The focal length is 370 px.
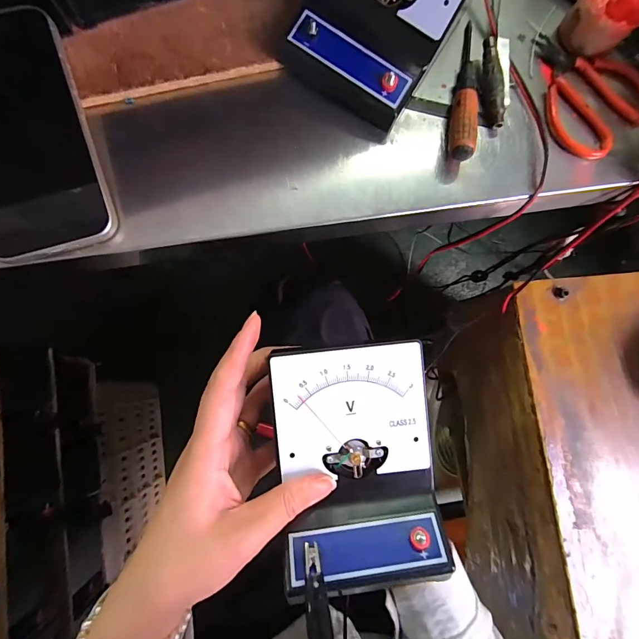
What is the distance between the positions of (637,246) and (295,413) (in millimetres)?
1285

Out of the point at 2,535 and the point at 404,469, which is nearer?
the point at 404,469

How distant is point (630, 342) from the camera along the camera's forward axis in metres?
0.388

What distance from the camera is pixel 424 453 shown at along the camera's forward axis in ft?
0.742

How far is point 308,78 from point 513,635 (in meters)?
0.638

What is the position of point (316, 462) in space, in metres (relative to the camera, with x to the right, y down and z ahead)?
(-0.001, 0.087, 0.223)

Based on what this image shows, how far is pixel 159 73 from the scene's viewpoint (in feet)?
0.841

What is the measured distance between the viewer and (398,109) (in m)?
0.258

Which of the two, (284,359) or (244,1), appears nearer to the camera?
(284,359)

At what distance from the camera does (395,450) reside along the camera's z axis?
0.226m

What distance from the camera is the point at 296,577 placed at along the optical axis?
20.3 centimetres

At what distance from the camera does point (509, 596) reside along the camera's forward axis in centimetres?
44.3

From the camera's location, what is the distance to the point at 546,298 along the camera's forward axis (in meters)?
0.382

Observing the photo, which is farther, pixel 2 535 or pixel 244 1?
pixel 2 535

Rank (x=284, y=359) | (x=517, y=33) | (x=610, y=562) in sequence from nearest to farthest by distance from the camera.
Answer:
1. (x=284, y=359)
2. (x=517, y=33)
3. (x=610, y=562)

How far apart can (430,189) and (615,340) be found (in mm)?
289

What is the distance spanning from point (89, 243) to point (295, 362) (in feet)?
0.501

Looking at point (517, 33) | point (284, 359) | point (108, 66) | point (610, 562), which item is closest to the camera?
point (284, 359)

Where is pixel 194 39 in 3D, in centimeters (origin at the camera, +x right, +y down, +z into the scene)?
(-8.9, -20.0, 26.4)

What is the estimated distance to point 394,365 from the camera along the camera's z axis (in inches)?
8.82

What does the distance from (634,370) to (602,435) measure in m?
0.079

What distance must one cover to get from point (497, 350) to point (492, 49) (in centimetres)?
29.4

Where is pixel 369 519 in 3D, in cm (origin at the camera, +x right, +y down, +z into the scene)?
(3.1, 12.2, 22.3)
